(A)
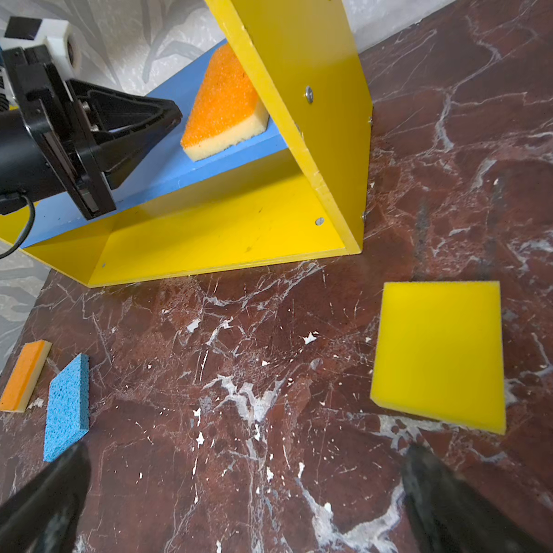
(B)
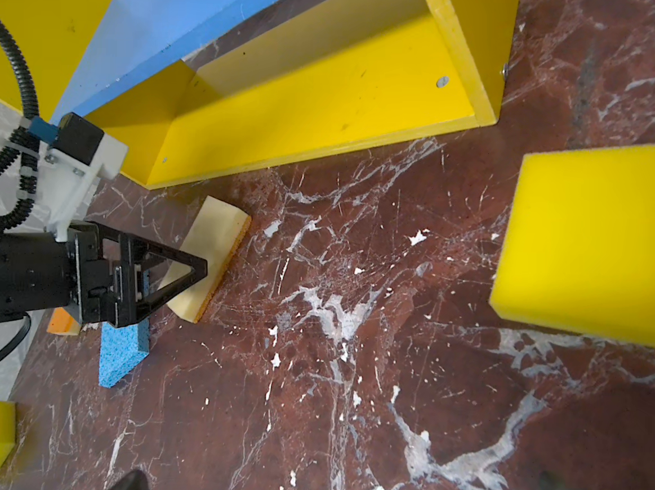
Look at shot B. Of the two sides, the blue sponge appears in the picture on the left.
